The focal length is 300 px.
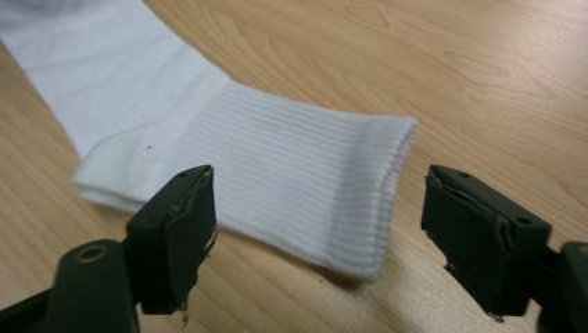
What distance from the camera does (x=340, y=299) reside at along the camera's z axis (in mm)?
122

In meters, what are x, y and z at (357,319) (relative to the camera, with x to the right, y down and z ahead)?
(0.025, 0.061, 0.118)

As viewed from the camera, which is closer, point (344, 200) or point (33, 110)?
point (344, 200)

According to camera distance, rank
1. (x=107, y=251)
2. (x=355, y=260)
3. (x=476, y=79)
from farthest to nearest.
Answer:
(x=476, y=79)
(x=355, y=260)
(x=107, y=251)

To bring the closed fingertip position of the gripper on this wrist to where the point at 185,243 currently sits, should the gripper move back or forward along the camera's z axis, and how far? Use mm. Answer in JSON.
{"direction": "back", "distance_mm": 39}

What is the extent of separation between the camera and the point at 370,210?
0.359 ft

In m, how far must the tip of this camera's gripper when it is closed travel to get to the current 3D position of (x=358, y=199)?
0.018

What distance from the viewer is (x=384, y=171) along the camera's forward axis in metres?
0.116

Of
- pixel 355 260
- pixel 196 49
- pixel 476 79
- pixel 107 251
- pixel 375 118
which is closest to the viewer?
pixel 107 251

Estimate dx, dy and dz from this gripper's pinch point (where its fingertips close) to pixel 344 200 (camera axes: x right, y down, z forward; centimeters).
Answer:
(1.2, 0.7, 1.1)

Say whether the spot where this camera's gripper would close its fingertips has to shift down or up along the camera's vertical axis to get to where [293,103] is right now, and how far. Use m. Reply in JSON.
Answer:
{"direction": "up", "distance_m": 0.038}

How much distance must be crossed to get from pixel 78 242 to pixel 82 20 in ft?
0.480

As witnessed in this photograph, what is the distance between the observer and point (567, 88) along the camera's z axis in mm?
161

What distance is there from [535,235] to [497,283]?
1.4 cm

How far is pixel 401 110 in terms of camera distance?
16.1cm

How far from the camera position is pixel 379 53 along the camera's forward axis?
17.9 cm

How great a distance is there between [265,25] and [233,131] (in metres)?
0.089

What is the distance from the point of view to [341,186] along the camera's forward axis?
0.423 feet

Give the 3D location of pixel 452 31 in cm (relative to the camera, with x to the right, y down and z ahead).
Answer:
(9.8, -8.3, 18.4)

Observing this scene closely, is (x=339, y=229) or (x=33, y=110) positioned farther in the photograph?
(x=33, y=110)

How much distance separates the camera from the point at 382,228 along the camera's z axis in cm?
11.1

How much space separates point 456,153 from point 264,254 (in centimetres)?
10.5

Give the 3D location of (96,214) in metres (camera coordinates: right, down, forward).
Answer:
(-0.094, 0.023, 0.143)

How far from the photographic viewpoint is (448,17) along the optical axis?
19.0cm

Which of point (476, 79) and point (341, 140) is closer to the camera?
point (341, 140)

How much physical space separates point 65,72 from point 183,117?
8.6 cm
